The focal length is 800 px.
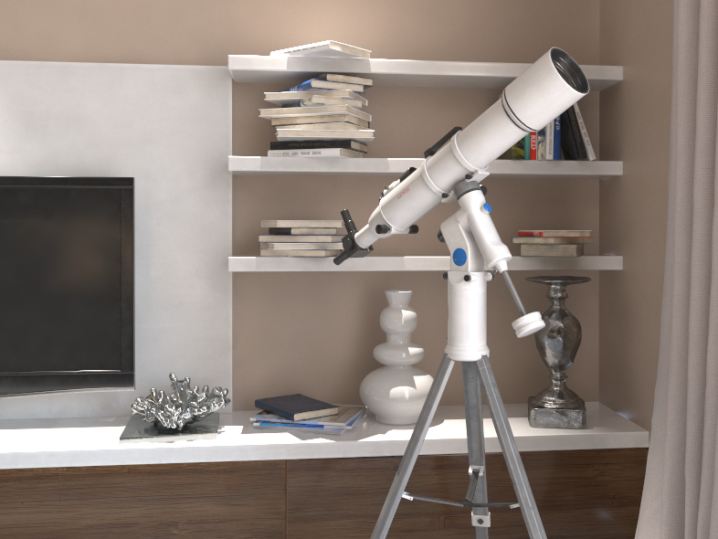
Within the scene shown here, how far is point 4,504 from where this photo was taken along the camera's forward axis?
7.91ft

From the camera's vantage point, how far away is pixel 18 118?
108 inches

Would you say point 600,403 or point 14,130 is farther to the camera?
point 600,403

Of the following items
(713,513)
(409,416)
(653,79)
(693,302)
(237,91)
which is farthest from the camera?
(237,91)

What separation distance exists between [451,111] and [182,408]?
138 centimetres

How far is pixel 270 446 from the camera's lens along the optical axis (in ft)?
8.03

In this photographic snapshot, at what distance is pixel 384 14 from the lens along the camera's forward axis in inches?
112

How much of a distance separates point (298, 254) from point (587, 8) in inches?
55.6

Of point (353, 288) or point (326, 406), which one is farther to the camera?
point (353, 288)

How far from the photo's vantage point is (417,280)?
2.90 metres

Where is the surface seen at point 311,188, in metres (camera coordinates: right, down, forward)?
(-0.17, -0.29, 2.87)

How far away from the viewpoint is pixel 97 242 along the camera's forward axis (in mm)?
2649

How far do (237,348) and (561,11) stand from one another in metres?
1.70

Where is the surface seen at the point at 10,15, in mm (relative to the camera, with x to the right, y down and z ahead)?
(-1179, -865, 2775)

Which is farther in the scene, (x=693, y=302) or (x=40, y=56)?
(x=40, y=56)

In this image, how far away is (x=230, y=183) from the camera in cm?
280

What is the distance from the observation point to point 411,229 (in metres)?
2.01

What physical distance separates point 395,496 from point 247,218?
1349mm

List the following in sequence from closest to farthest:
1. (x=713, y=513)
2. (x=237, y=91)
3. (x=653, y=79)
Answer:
(x=713, y=513) < (x=653, y=79) < (x=237, y=91)

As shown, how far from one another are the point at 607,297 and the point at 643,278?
0.32 m

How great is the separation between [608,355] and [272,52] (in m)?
1.58

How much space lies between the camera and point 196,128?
2.79 metres

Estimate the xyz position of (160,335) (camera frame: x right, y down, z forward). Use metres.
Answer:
(-0.68, 0.22, 2.81)
